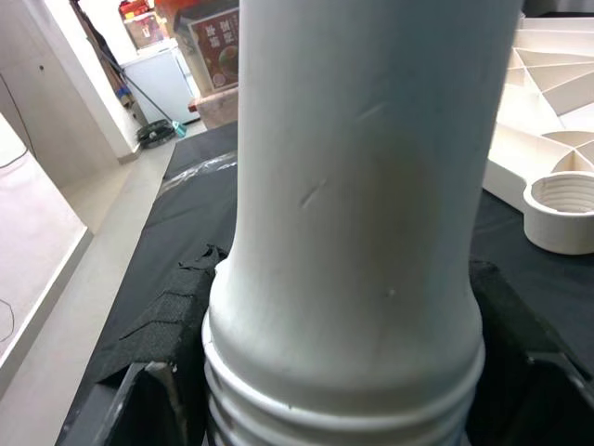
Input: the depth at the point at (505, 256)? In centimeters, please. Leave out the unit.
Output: 27.6
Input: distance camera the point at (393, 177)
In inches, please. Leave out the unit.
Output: 2.0
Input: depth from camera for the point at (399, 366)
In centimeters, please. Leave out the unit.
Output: 5.6
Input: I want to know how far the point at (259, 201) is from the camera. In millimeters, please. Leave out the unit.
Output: 58
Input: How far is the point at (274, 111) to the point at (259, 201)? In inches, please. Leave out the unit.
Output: 0.5
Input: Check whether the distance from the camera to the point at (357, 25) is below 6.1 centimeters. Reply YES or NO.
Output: YES
